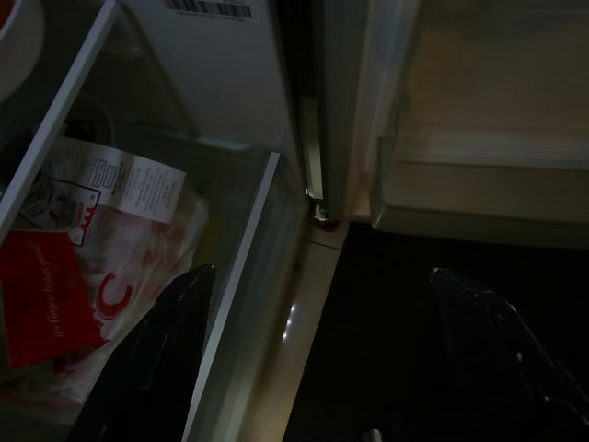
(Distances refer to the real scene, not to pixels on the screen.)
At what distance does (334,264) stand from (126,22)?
60.5 cm

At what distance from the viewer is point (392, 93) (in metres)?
0.315

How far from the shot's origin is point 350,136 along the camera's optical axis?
41.0cm

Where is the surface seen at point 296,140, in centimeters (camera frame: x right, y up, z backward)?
(-0.1, 10.1, -47.7)

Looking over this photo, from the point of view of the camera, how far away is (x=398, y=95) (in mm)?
326

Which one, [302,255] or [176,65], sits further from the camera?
[302,255]

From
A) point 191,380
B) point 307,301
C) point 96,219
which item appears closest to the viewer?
point 191,380

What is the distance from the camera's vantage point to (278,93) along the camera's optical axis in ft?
1.259

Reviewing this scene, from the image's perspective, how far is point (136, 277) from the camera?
0.395m

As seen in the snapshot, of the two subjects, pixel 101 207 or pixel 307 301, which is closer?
pixel 101 207

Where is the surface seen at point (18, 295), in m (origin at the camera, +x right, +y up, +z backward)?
(-0.229, -0.062, -0.307)

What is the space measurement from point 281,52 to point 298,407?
663mm

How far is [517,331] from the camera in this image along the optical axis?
77 mm

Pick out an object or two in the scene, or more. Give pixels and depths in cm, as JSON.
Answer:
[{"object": "red-and-white bag", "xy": [102, 275], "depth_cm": 37.3}]

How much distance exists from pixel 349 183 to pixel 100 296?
1.121 feet

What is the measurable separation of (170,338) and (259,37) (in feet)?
0.952

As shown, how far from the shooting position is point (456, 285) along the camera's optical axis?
97 mm

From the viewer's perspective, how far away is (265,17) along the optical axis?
0.286 meters
